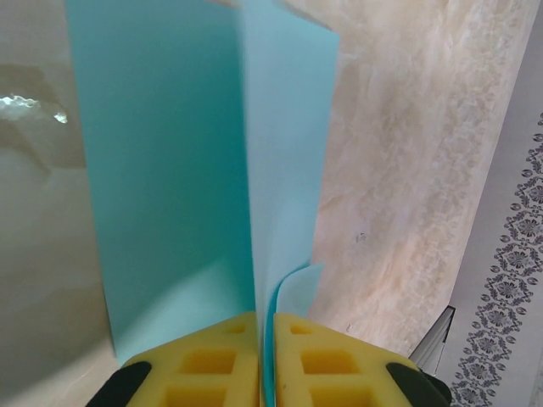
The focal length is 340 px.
(1) Of the spot at (172, 206) and the spot at (12, 325), which has the smaller depth? Tell me briefly.
Solution: The spot at (12, 325), it seems.
(2) How far is the spot at (36, 284) from me, looking through this camera? Roughly is fine. Tell me briefly.
Solution: Somewhere near 7 cm.
(3) I want to know how far the spot at (277, 241) is from the camera. Roughly is fine. Tell me briefly.
Solution: I'd estimate 13 cm.
(4) From where this photo was taken, how far away is the spot at (239, 43)? Roughly is fine. Tell me briefly.
Solution: Approximately 9 cm.
